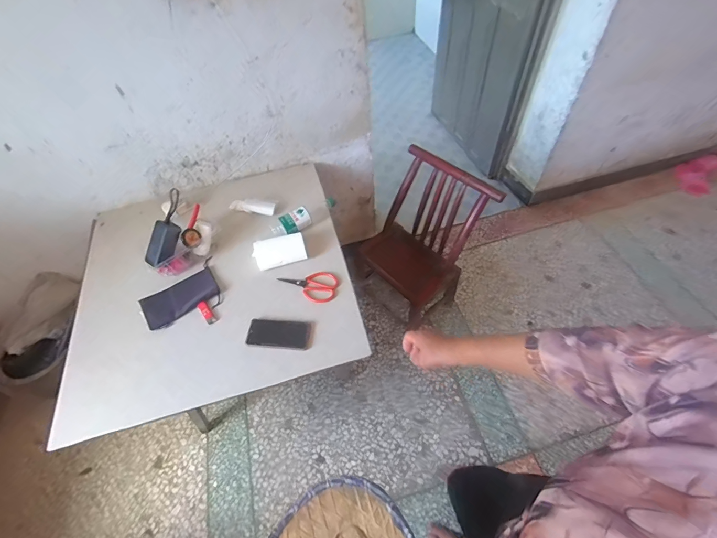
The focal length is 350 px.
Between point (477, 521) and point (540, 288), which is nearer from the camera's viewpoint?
point (477, 521)

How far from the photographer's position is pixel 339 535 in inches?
27.23

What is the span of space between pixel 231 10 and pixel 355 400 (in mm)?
1294

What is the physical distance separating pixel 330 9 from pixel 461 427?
1387 millimetres

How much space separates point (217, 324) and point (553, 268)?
144.4 cm

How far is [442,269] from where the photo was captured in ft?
4.399

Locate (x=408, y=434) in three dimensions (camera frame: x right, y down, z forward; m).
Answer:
(0.181, 0.600, 1.267)

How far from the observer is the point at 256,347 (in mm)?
897

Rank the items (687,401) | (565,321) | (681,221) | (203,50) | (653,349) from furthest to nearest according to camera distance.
(681,221) > (565,321) > (203,50) > (653,349) > (687,401)

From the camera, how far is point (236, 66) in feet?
3.227

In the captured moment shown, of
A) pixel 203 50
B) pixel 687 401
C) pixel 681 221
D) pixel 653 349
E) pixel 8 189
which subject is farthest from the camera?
pixel 681 221

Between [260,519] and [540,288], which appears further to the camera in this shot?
[540,288]

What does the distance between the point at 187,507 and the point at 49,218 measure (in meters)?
1.093

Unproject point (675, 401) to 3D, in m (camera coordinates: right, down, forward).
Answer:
(0.241, 0.100, 0.266)

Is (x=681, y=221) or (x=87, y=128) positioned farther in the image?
(x=681, y=221)

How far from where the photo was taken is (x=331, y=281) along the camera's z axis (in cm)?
98.7

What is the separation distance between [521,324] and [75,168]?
1697 millimetres

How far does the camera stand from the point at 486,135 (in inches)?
73.33

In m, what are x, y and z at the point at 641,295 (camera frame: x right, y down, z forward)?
(1.185, 0.111, 1.468)

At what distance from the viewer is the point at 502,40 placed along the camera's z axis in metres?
1.492

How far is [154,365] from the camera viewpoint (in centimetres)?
89.8

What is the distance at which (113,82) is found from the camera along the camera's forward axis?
94.7 cm

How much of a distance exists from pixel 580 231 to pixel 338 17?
1430 mm
